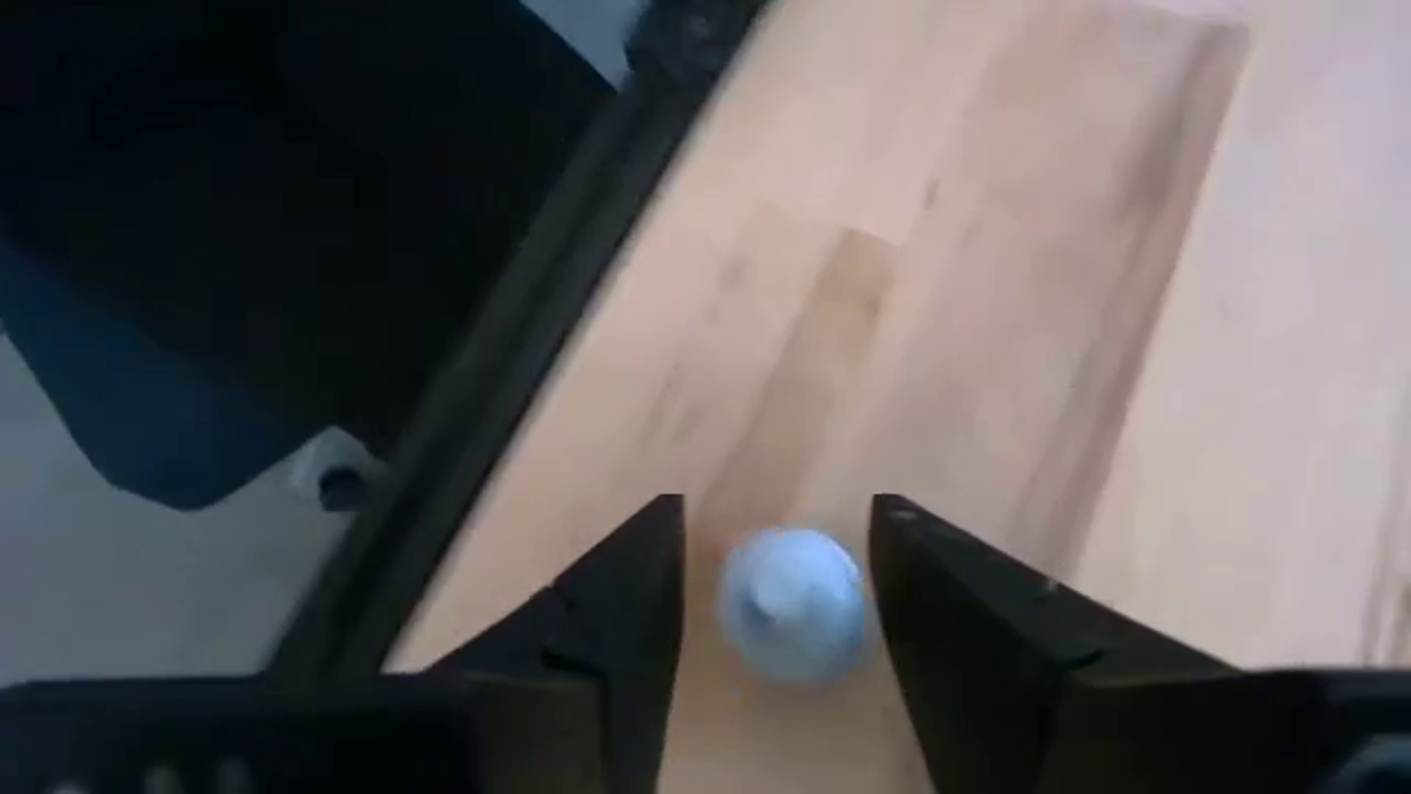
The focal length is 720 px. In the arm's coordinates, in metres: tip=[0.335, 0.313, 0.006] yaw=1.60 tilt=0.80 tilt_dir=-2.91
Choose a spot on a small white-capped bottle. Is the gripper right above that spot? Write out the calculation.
Small white-capped bottle: at (792, 596)
Spot straight below the gripper: (789, 533)
Offset right in the image ≈ 0.003 m
Offset up in the image ≈ -0.014 m
Image right, in the arm's axes = (cos(yaw), sin(yaw)) = (cos(1.60), sin(1.60)) = (-0.029, 1.000)
Image up, in the arm's axes = (-sin(yaw), cos(yaw)) = (-1.000, -0.029)
Move = offset right × image right + offset up × image up = 0.003 × (-0.029, 1.000) + (-0.014) × (-1.000, -0.029) = (0.014, 0.003) m
New position = tip + move = (0.335, 0.313) + (0.014, 0.003) = (0.349, 0.316) m
Length of the move = √(0.014² + 0.003²) = 0.014 m
Lined up (within 0.02 m)? 0.014 < 0.02, so yes
